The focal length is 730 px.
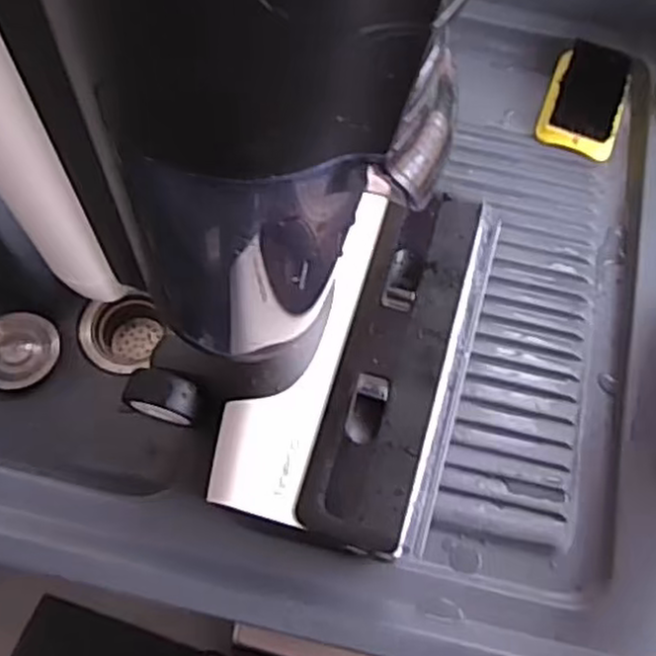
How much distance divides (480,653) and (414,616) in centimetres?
4.9

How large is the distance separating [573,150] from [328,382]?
1.079ft

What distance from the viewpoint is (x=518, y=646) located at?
19.11 inches

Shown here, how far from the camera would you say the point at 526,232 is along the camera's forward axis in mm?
621

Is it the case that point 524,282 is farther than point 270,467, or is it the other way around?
point 524,282

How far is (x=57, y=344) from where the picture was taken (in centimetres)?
77.6

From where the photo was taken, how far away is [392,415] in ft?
1.571

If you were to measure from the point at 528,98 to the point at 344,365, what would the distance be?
35.6 centimetres

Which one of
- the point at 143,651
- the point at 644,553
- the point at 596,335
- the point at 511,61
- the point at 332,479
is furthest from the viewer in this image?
the point at 143,651

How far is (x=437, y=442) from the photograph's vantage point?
498 millimetres

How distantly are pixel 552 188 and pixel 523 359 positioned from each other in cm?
16.9

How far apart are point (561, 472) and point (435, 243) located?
0.636 feet

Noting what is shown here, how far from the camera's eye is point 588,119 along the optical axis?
631 millimetres

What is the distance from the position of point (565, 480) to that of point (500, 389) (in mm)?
81

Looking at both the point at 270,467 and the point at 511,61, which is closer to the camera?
the point at 270,467

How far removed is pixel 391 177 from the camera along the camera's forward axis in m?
0.241

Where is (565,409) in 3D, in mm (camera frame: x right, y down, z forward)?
(181, 62, 557)

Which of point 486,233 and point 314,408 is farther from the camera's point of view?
point 486,233

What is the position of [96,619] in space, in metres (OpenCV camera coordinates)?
(-0.394, 0.497, 1.270)

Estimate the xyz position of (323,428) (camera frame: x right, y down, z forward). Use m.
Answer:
(-0.003, 0.065, 0.474)

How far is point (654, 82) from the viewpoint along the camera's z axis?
665mm

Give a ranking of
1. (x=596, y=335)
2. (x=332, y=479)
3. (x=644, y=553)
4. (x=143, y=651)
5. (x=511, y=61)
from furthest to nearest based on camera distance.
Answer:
(x=143, y=651) → (x=511, y=61) → (x=596, y=335) → (x=644, y=553) → (x=332, y=479)

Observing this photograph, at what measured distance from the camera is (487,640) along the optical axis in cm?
49.0
